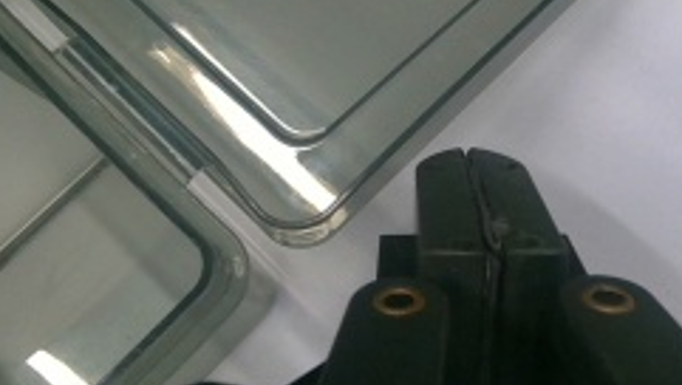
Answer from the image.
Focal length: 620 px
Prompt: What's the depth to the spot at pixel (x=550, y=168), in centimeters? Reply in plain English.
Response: The z-distance from the camera to the spot at pixel (x=550, y=168) is 11.8 cm.

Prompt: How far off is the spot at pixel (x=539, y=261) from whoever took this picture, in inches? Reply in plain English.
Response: Relative to the camera, the spot at pixel (x=539, y=261) sits at a depth of 3.0 in.

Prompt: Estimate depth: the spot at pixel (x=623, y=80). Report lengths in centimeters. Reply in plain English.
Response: The z-distance from the camera to the spot at pixel (x=623, y=80) is 11.9 cm.

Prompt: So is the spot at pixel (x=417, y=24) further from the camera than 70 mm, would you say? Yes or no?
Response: yes

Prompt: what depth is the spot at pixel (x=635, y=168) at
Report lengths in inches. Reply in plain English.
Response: The distance from the camera to the spot at pixel (x=635, y=168) is 4.5 in.

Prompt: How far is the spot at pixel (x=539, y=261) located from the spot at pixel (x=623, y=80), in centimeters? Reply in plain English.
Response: In the real scene, the spot at pixel (x=539, y=261) and the spot at pixel (x=623, y=80) are separated by 6.4 cm, point to point.

